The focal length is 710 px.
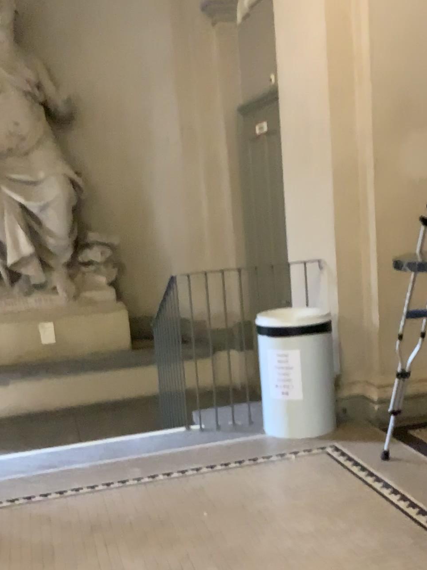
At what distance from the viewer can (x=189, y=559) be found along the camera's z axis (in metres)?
2.78

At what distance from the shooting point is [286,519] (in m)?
3.08

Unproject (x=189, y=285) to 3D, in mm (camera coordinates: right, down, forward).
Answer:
(-148, 3, 4443)

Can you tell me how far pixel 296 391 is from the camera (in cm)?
411

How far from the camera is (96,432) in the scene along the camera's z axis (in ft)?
15.7

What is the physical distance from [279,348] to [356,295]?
612 millimetres

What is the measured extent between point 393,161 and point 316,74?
69 cm

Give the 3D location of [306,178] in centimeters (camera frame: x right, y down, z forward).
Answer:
(58, -66, 448)

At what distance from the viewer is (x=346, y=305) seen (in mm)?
4373

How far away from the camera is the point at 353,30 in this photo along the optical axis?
13.9 ft

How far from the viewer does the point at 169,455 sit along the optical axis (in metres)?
3.97

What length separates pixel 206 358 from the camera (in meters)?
4.52

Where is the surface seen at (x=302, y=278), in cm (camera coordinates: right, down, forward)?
(56, -4, 448)

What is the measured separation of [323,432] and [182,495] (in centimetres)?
109

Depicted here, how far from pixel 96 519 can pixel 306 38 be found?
2.99 meters

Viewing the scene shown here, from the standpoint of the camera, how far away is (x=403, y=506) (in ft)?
10.1
